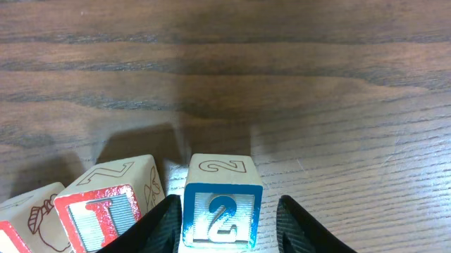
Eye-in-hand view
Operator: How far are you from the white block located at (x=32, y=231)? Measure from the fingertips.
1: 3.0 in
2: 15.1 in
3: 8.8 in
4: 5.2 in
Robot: 1
